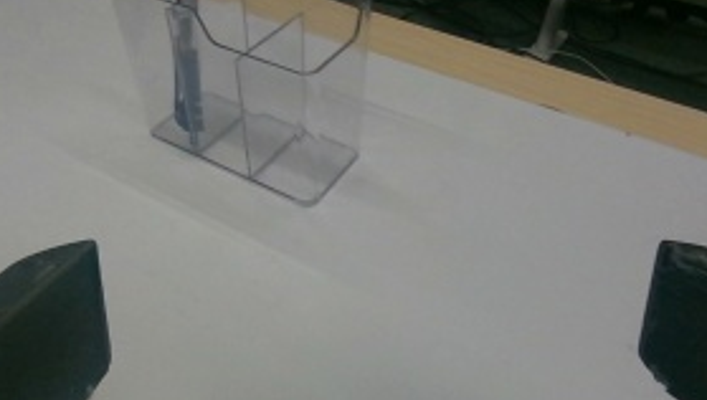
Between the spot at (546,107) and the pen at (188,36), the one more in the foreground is the pen at (188,36).
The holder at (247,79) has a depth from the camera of 0.267 m.
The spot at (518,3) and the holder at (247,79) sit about 1.890 m from each other.
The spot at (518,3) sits 1.948 m from the camera.
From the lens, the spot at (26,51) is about 0.410 m away.
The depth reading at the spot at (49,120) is 0.354 m.
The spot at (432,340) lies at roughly 0.251 m from the camera.
